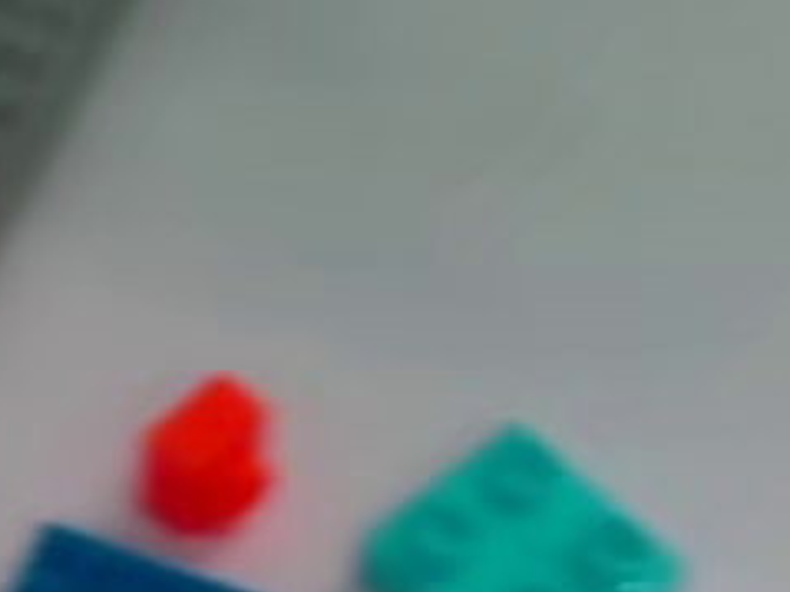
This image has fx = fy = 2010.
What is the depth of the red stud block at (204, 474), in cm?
26.3
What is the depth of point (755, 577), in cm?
27.9
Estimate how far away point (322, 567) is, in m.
0.271
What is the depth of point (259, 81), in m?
0.343
